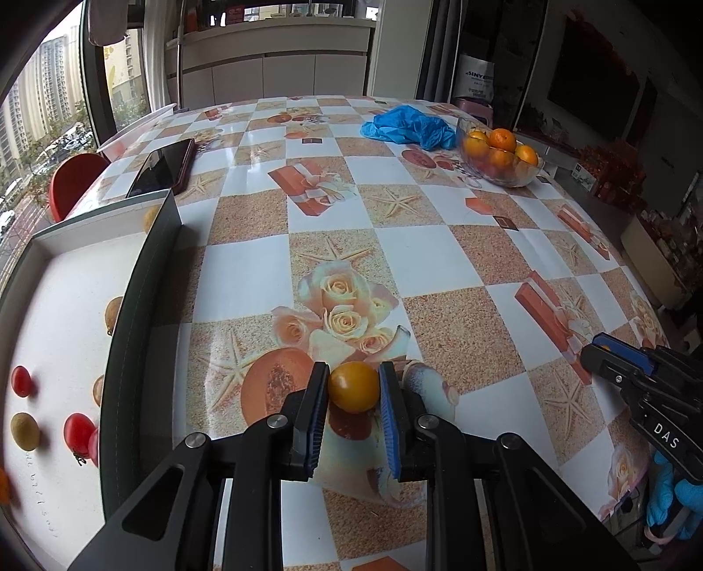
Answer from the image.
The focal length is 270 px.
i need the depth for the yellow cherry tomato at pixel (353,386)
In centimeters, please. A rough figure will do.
11 centimeters
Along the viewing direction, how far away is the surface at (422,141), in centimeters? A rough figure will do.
31 centimeters
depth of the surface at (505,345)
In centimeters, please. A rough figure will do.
15 centimeters
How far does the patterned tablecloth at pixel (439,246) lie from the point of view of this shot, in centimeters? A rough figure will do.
20 centimeters
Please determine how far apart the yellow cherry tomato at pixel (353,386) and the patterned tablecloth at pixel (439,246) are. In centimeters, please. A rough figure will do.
13 centimeters
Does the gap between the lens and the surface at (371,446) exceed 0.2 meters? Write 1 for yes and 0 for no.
0
